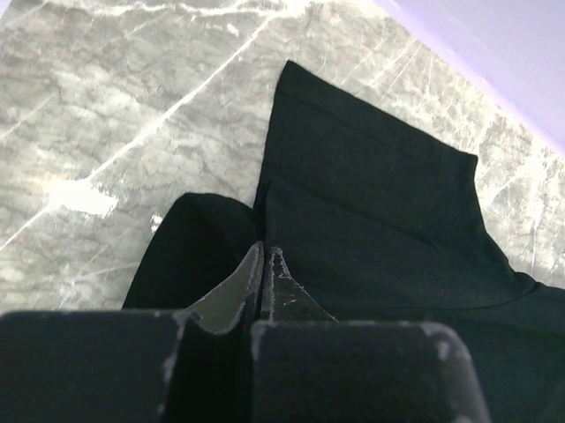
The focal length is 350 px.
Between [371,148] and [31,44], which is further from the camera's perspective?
[371,148]

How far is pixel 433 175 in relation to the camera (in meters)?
0.284

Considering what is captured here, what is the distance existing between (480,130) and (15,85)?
1.142 ft

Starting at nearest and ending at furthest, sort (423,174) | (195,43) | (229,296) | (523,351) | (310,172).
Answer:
(229,296) → (195,43) → (310,172) → (423,174) → (523,351)

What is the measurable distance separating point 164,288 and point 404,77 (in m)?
0.241

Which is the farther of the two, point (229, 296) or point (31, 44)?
point (31, 44)

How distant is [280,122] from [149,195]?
0.097 metres

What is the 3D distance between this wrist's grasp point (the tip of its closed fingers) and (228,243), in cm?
6.8

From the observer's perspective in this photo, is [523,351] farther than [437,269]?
Yes

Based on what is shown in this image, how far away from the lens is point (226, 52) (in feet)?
0.716

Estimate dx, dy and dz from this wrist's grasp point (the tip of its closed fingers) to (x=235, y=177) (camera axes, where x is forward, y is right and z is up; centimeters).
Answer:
(6.9, -2.3, 4.1)

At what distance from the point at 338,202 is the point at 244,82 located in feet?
0.340

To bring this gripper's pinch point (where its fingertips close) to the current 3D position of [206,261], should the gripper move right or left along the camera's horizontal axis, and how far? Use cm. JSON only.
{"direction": "left", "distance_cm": 3.9}

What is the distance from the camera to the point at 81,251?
0.183m

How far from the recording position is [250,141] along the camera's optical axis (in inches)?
8.78

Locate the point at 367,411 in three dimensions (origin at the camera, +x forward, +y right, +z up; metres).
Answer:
(0.029, 0.007, -0.017)

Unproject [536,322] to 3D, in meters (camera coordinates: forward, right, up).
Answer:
(0.325, 0.243, -0.103)

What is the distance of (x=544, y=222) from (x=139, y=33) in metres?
0.401

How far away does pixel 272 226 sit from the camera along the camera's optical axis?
224 mm

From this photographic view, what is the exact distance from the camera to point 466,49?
0.953ft

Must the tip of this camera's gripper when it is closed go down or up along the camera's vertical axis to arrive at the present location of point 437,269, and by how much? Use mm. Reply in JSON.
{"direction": "down", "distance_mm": 28}

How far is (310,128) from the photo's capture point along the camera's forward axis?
24.0cm

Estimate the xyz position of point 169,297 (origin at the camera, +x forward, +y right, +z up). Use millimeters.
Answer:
(198, -64, -48)

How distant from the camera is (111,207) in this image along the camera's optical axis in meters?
0.189

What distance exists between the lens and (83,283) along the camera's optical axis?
7.20 inches

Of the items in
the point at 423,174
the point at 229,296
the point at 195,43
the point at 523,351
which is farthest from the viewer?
the point at 523,351

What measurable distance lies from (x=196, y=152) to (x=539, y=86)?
0.988ft
